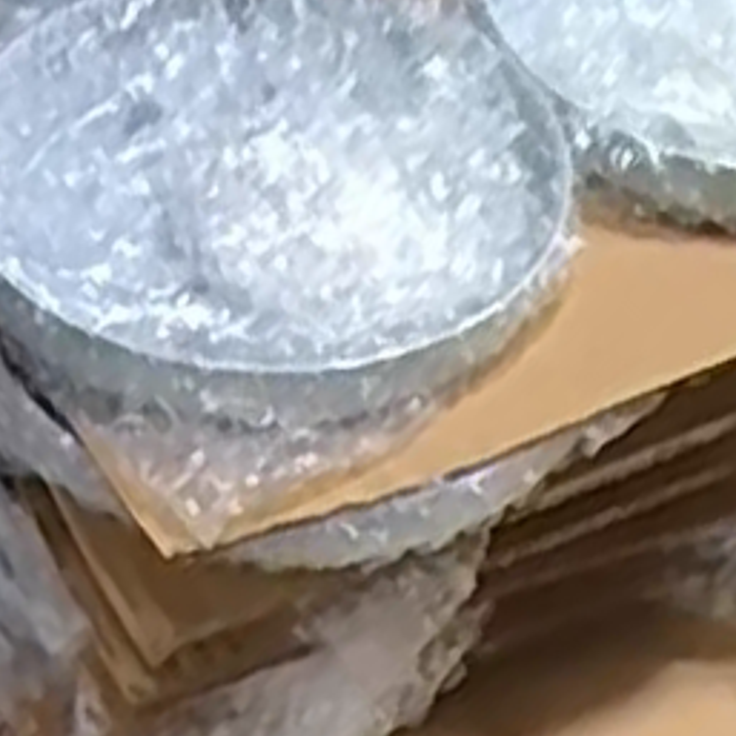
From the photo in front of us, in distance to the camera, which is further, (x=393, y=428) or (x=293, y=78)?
(x=293, y=78)

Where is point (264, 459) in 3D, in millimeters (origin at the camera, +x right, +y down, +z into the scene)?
(-20, 17, 338)

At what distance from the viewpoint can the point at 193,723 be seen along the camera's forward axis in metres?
0.398

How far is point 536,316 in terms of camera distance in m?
0.379

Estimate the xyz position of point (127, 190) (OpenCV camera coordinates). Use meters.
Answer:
(-0.054, -0.040, 0.395)

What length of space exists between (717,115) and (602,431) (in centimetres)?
8.9

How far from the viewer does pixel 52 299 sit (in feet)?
1.157

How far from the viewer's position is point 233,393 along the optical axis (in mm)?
345

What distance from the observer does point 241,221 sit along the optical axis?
1.243 feet

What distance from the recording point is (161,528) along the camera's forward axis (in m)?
0.332

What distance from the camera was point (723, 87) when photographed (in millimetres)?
421

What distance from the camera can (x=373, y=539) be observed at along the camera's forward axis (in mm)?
349

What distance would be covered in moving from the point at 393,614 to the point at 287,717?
3.6 centimetres

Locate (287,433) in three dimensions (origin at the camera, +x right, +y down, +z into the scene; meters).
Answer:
(-0.015, 0.013, 0.343)

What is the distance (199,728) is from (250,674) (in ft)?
0.055

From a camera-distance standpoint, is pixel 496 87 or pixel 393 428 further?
pixel 496 87

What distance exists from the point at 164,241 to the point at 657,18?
144 mm

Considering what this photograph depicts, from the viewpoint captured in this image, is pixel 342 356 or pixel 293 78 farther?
pixel 293 78

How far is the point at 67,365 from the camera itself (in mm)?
350

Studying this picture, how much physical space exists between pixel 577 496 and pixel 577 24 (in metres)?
0.122

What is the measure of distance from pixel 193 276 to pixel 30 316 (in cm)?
3.7
